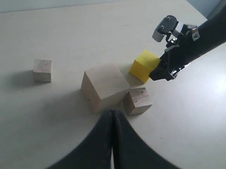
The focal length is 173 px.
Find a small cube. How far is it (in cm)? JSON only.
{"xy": [43, 70], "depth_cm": 40.4}
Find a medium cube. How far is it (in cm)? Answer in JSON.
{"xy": [137, 101], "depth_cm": 41.3}
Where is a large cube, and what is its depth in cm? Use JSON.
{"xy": [105, 86], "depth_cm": 37.5}
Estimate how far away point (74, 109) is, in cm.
41.0
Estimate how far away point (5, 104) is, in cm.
37.8
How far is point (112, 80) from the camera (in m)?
0.389
